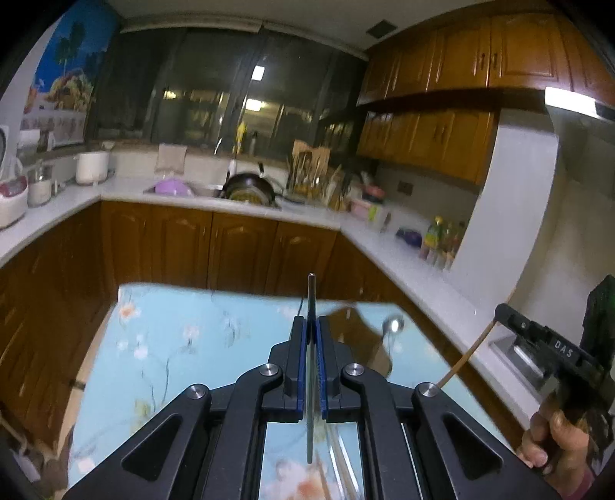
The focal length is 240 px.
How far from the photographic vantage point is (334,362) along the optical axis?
7.9 cm

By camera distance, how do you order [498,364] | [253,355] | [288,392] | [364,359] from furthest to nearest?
1. [498,364]
2. [253,355]
3. [364,359]
4. [288,392]

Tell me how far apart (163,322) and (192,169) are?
1.411m

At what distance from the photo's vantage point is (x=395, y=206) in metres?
1.720

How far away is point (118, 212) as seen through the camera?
0.936 metres

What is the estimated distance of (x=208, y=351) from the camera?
15.20 inches

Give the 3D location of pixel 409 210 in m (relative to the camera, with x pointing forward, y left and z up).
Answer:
(1.574, -0.707, 0.382)

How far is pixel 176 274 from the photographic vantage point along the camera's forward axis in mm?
1205

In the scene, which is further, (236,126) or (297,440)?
(236,126)

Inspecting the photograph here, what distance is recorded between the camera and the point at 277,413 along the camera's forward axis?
0.060 metres

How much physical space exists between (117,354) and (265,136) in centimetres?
174.9

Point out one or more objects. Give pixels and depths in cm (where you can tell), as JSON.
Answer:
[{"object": "thin dark metal chopstick", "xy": [310, 308]}, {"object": "wooden utensil holder", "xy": [358, 339], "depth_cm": 34.0}, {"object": "table", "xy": [162, 346], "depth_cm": 35.3}, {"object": "spoon", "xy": [393, 327], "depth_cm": 34.0}, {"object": "wok", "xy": [248, 189], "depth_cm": 121.8}]

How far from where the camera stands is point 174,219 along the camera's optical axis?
1.069 m

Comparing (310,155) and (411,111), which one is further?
(310,155)

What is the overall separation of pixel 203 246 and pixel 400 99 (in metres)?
1.459

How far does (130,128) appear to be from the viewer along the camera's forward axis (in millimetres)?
1228

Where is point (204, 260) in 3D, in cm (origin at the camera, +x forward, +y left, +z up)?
(122.3, 59.0, 1.4)

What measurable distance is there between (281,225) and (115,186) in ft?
3.540
